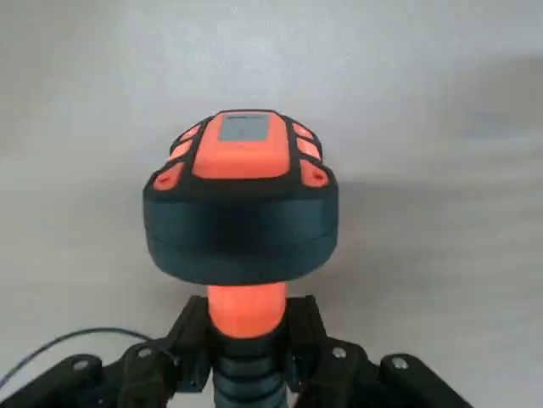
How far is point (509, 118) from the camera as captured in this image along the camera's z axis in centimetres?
19.7

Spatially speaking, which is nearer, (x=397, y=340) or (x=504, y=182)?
(x=504, y=182)

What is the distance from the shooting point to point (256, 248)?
82mm

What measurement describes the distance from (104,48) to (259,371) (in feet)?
0.62

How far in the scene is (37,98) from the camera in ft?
0.64

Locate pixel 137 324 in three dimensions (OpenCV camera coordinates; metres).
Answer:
(-0.097, 0.083, 0.232)

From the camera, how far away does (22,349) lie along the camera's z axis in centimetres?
23.7

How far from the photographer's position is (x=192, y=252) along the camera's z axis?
0.271 ft

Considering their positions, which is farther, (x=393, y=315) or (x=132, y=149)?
(x=393, y=315)

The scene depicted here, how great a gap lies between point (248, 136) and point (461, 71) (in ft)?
0.51

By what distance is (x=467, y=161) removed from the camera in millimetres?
203

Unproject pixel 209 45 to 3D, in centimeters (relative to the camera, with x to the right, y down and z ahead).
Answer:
(-3.7, -9.3, 18.7)

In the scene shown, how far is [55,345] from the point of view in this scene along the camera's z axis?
23.6 centimetres

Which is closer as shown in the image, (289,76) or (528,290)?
(289,76)

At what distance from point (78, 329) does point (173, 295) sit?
0.249ft

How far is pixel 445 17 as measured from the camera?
0.18 meters

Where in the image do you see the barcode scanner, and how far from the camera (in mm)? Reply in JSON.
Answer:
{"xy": [242, 205], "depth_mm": 80}

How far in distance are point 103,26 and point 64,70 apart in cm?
3.5
